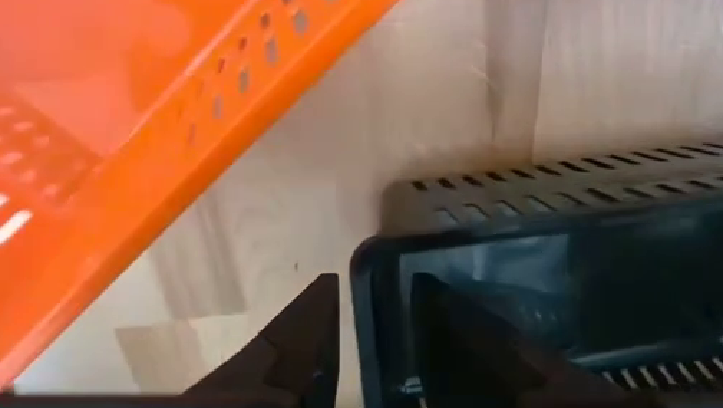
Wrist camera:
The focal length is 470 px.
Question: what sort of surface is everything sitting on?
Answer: a pale wood-look surface

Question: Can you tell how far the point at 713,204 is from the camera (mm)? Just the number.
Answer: 108

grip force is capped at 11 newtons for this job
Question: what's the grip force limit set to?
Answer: 11 newtons

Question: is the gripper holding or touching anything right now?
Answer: its jaws are open around the edge of the dark container, but it doesn't look like it's gripping it yet.

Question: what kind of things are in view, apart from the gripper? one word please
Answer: baskets

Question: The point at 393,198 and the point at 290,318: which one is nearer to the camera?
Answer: point at 290,318

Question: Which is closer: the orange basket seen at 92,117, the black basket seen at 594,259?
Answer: orange basket

